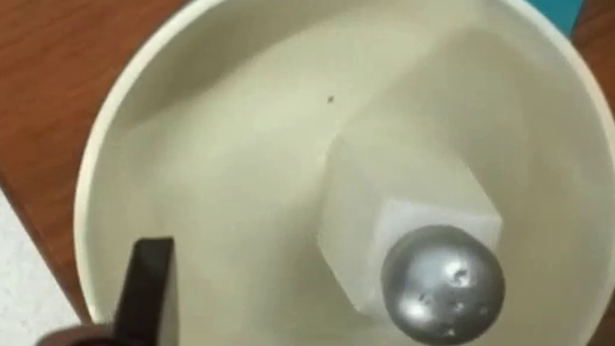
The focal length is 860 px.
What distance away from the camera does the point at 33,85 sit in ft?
0.815

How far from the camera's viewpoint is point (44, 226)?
0.262 metres

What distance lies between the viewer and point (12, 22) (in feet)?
0.797

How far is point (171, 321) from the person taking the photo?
0.448 ft

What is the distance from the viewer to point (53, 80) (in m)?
0.248

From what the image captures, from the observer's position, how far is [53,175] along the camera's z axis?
257 mm
